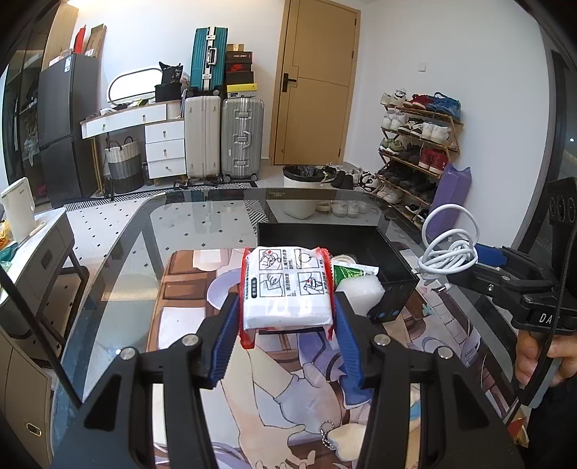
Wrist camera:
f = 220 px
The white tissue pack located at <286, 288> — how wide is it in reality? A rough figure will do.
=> 4 cm
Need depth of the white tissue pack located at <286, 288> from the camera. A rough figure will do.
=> 11 cm
